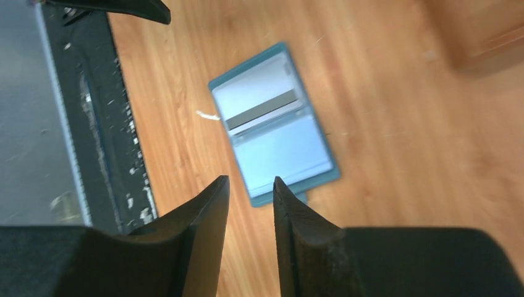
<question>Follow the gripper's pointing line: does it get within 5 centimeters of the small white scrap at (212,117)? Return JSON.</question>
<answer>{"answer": false}</answer>
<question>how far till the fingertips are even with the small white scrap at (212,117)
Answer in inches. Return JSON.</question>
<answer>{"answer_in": 6.2}</answer>
